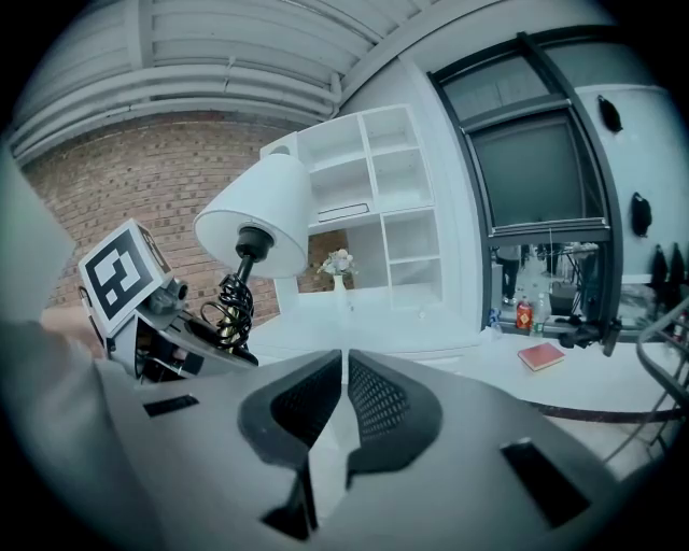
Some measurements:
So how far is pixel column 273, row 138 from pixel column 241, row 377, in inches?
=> It comes to 69.4 in.
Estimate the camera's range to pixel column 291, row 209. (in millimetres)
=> 184 mm from the camera.
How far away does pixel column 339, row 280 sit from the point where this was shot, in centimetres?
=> 97.6 cm.
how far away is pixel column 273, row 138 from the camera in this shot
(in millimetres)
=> The camera is 1141 mm from pixel column 273, row 138.
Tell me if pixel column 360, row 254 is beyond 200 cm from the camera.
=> Nope.
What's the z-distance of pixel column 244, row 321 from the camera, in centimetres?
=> About 16.2 cm.
